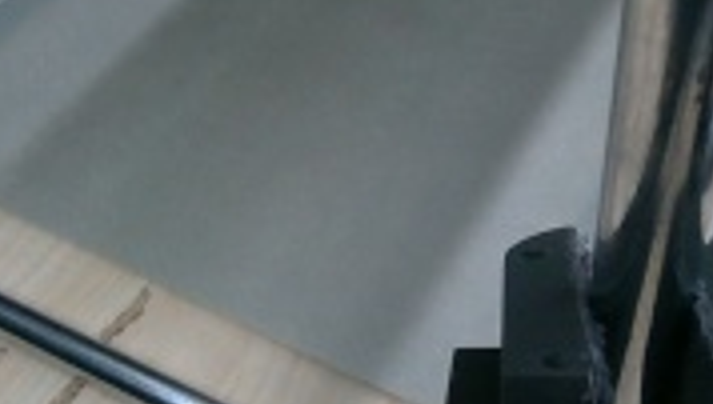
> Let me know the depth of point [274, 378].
Around 22.6 cm
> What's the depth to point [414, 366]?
Around 22.1 cm
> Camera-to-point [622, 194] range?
Around 8.0 cm
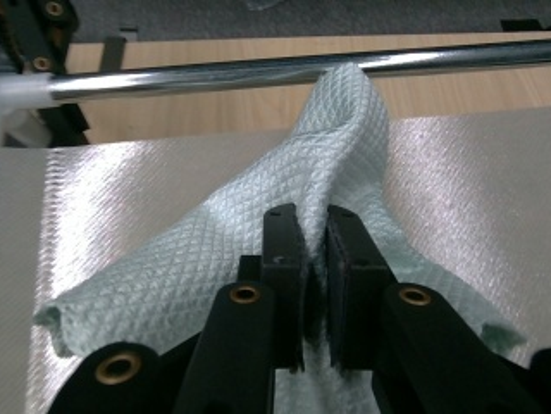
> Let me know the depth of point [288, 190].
Around 13.0 cm
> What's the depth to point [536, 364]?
Around 5.6 cm
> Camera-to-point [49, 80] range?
Around 15.3 cm
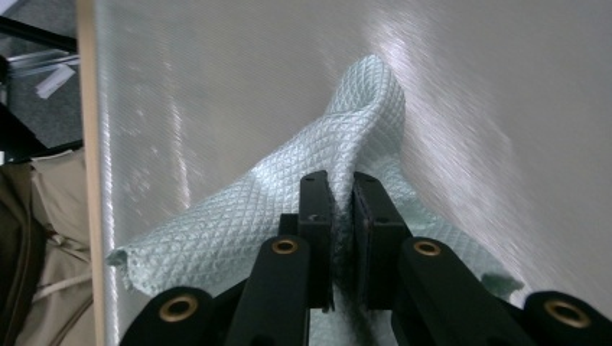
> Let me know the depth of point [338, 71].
Around 36.7 cm
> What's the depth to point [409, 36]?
Around 38.3 cm
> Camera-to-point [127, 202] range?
Around 31.6 cm
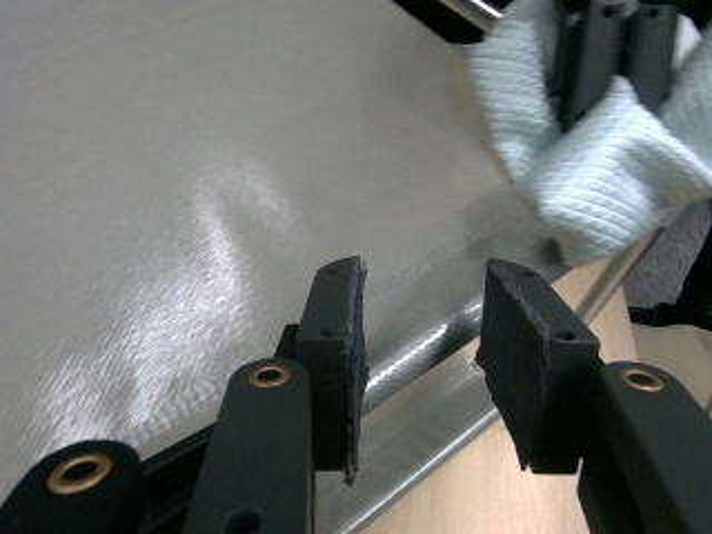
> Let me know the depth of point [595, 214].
Around 12.2 cm
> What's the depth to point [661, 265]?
Around 109.2 cm
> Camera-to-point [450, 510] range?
Around 26.5 cm
